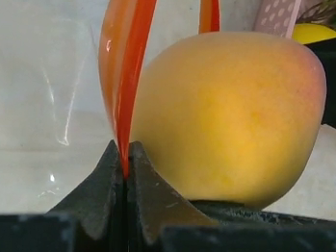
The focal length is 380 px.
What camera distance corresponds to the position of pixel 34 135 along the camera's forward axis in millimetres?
340

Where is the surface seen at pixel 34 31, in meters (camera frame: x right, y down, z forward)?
(-0.126, -0.089, 0.339)

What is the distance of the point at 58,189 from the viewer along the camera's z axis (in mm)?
348

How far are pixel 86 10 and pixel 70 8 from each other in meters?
0.015

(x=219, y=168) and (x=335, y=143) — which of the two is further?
(x=335, y=143)

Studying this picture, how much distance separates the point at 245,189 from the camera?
14.1cm

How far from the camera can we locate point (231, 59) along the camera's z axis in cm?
14.2

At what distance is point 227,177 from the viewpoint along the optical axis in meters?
0.139

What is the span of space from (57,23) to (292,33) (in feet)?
0.715

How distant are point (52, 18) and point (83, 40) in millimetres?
36

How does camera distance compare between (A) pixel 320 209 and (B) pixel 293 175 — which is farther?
(A) pixel 320 209

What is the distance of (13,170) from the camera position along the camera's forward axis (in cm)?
33.4

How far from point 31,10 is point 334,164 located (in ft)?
1.199

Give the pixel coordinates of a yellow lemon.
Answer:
(315, 33)

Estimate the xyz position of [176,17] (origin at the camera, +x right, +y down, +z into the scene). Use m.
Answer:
(0.008, -0.113, 0.385)

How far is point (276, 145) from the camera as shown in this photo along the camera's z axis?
0.139 metres

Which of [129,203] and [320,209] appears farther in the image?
[320,209]

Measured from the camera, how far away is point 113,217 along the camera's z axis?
0.268ft
